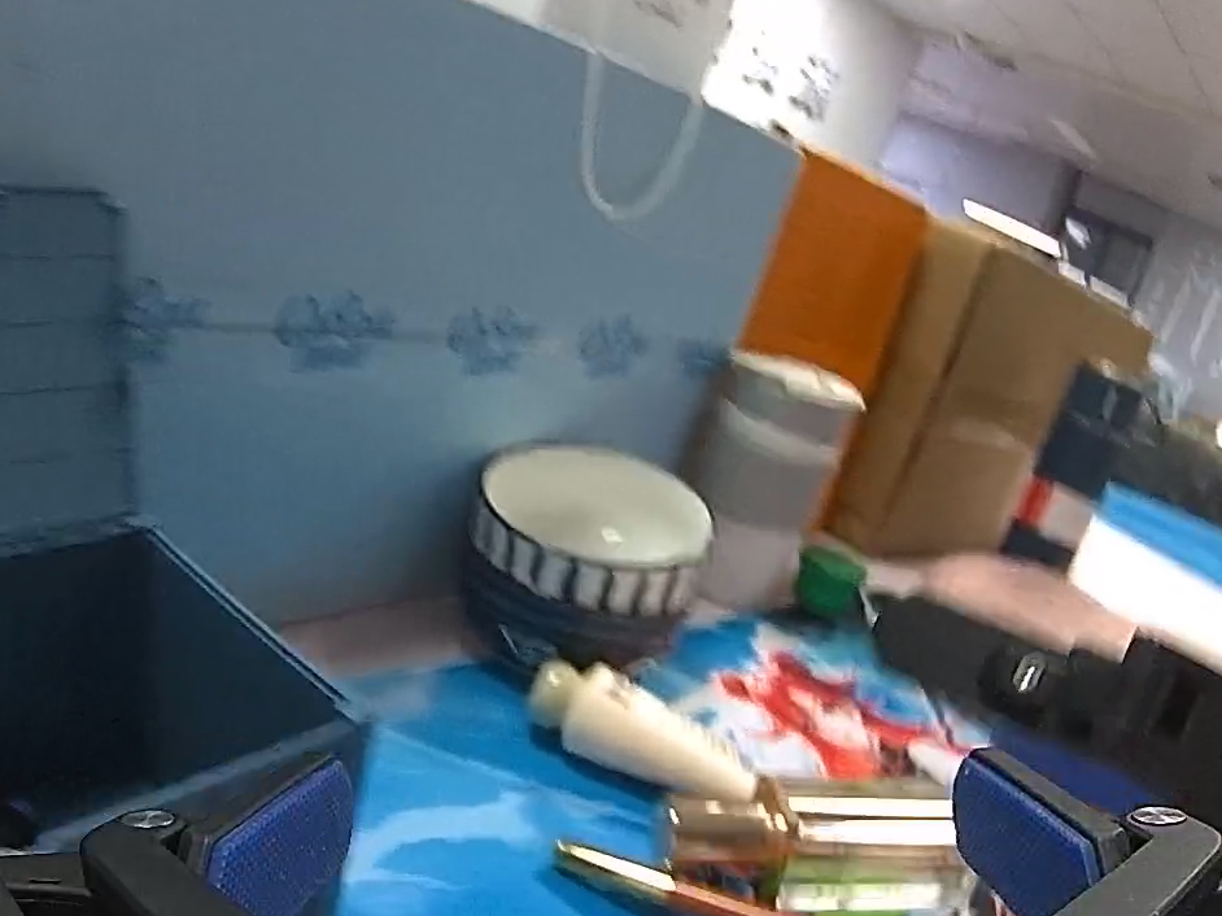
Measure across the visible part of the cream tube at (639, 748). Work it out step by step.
Physical span ~ 3.4 cm
Edges: (626, 776), (663, 702)
Span in the image = sqrt((663 - 626)**2 + (776 - 702)**2) = 83 px
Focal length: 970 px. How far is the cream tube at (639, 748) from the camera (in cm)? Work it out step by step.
Distance from the camera = focal length * physical span / span in the image = 970 * 3.4 / 83 = 39.7 cm
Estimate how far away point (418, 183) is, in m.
0.351
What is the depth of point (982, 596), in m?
0.640
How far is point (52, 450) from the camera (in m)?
0.234
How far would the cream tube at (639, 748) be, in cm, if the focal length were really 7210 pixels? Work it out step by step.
Distance from the camera = focal length * physical span / span in the image = 7210 * 3.4 / 83 = 295.3 cm
